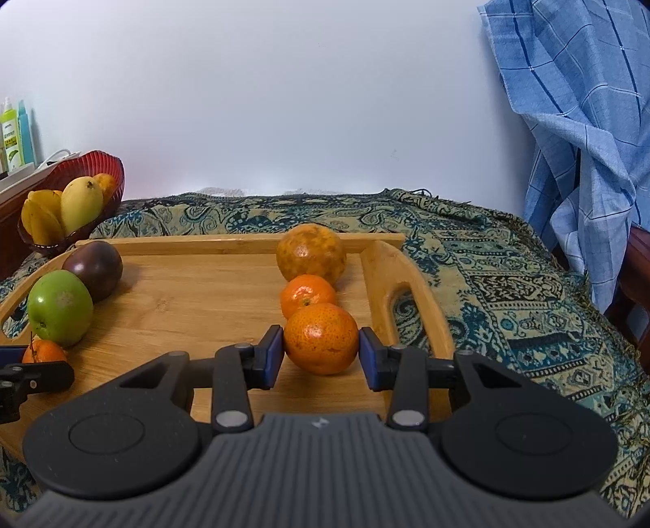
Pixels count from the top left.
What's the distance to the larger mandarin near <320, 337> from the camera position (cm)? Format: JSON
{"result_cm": 12.5}
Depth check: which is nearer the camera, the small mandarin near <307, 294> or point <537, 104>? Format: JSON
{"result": "small mandarin near <307, 294>"}
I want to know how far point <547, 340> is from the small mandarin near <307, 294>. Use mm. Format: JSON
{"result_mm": 199}
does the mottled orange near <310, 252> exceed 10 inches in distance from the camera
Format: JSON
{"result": false}
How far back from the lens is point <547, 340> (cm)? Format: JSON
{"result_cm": 19.1}
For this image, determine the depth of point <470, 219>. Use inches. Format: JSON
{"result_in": 15.3}
